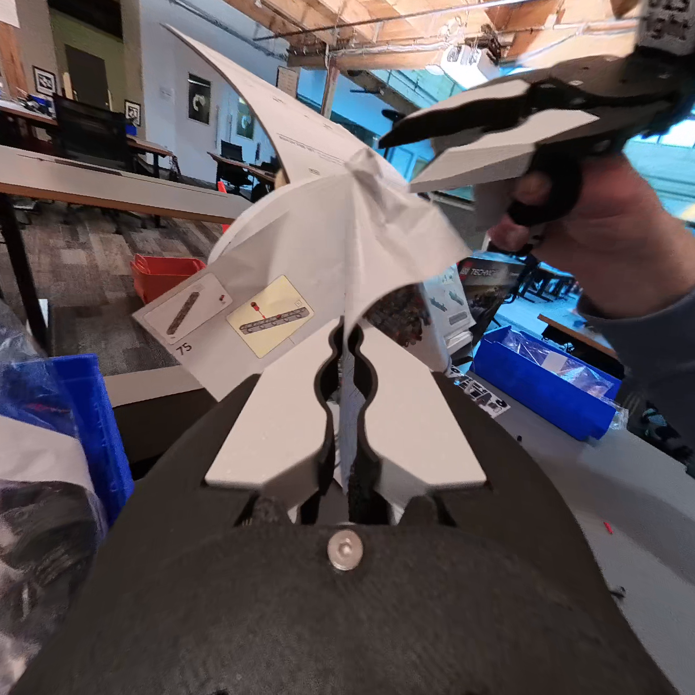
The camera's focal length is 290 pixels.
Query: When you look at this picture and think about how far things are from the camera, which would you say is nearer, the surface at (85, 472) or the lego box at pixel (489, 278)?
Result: The surface at (85, 472), I think.
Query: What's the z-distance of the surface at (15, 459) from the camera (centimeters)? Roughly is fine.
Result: Close to 14 centimeters.
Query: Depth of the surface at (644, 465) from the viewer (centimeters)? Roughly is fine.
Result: Roughly 60 centimeters.
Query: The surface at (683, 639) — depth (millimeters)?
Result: Approximately 324 millimeters.
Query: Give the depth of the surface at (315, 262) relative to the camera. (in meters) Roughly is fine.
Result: Approximately 0.24 meters.
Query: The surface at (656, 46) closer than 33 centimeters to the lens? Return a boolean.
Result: True
